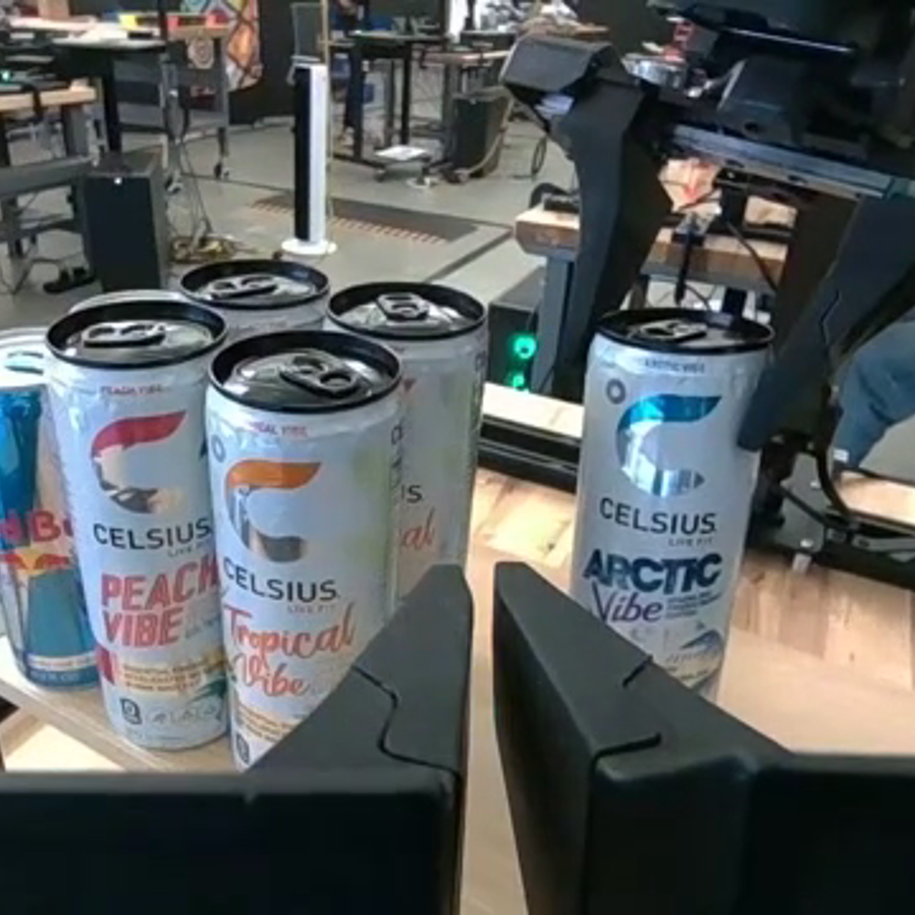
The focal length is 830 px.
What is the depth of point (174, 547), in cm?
25.7
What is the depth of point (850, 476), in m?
0.776
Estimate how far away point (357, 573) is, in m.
0.237
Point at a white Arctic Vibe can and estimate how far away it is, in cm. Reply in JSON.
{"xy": [672, 496], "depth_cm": 25.8}
